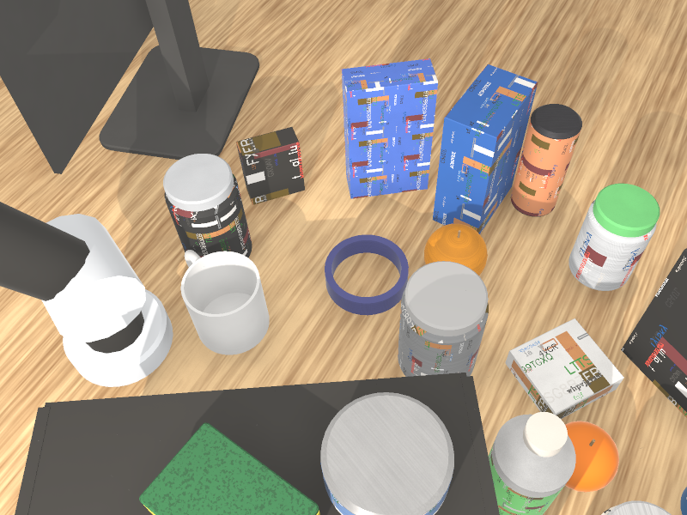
Question: Measure how much further back the mug at column 223, row 293 is relative to the can at column 386, row 457.
Answer: approx. 31.8cm

Question: Judging by depth only, is the jar at column 613, row 236 nearer to the viewer than the bottle at column 531, row 463? Yes or no?
Answer: no

Question: Looking at this photo, what's the depth of point column 19, row 312?
Answer: approx. 74.1cm

Question: Depth to point column 212, row 148, please.
Answer: approx. 86.7cm

Question: How far is point column 422, row 155 from where the picture was taken?
Answer: approx. 77.7cm

Question: How far away does point column 101, row 492 sit from the point where this was shot?
Answer: approx. 45.0cm

Question: Estimate the distance between the camera and point column 222, row 190.
Answer: approx. 66.6cm

Question: What's the depth to point column 201, row 308?
Answer: approx. 72.3cm

